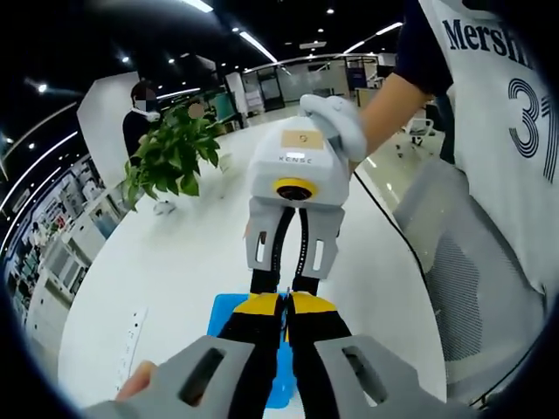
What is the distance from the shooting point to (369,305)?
242mm

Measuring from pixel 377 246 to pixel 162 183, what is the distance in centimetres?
57.0

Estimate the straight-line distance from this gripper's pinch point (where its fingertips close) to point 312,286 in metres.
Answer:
0.038

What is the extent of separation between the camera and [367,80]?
4404 millimetres

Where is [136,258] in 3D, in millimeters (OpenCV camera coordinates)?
(-486, 160, 454)

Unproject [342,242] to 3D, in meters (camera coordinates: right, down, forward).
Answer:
(0.121, 0.064, 0.357)

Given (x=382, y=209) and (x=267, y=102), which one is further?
(x=267, y=102)

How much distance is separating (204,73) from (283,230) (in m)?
1.901

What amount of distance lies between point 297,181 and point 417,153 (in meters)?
2.794

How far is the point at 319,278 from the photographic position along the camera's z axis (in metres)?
0.146

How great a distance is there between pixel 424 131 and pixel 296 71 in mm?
5114

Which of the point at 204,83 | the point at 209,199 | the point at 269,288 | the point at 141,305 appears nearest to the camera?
the point at 269,288

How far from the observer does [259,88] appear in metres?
5.373

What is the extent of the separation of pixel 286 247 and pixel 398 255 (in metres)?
0.232

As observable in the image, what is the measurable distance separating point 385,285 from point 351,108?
278 millimetres

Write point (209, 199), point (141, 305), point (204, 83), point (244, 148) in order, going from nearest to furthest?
point (141, 305), point (209, 199), point (244, 148), point (204, 83)

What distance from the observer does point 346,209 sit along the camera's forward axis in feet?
1.424

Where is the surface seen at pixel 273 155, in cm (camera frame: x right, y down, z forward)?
(-0.5, -3.2, 10.3)

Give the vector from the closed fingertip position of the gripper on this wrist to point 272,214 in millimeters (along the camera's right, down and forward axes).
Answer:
(-13, -55, 47)

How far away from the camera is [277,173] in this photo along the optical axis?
0.347 ft

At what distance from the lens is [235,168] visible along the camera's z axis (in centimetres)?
80.9

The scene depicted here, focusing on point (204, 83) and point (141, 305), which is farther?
point (204, 83)

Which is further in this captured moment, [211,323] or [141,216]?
[141,216]

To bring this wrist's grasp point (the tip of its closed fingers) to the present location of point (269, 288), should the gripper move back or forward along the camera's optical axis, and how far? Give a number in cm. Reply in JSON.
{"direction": "forward", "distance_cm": 3.5}

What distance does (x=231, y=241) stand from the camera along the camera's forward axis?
43.4cm

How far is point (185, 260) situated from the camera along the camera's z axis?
16.18 inches

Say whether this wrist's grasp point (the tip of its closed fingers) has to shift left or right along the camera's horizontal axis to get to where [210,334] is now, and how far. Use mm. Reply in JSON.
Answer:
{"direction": "left", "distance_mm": 109}
